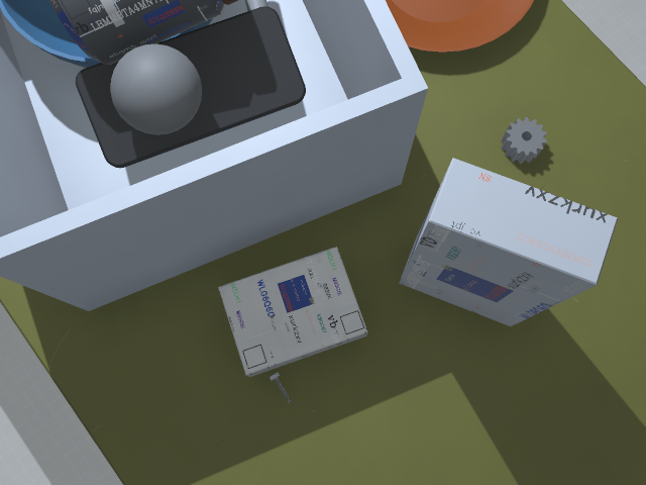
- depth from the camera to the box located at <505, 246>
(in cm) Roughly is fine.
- About 36 cm
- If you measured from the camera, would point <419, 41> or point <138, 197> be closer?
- Point <138, 197>
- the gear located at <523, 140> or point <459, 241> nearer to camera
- Point <459, 241>
